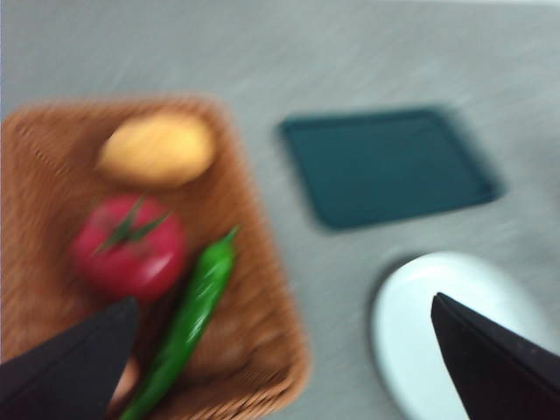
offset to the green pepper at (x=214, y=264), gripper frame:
6.2 cm left, then 9.0 cm down, then 19.4 cm forward
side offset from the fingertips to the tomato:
10.8 cm left
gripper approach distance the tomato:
15.2 cm
